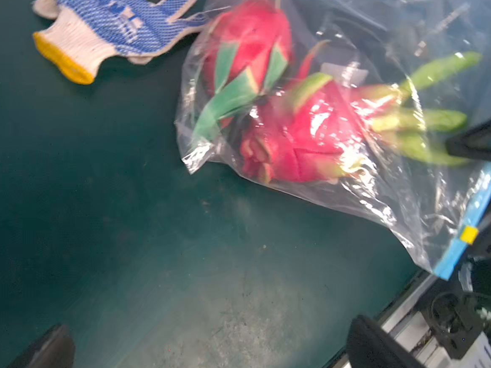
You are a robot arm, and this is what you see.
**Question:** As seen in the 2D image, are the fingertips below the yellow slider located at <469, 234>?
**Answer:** yes

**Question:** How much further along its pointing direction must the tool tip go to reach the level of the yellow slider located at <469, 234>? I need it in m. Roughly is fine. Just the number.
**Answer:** 0.12

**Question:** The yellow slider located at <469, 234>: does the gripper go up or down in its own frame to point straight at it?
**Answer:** down

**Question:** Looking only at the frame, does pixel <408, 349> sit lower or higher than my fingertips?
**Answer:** lower

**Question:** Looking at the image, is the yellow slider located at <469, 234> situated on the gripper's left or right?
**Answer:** right

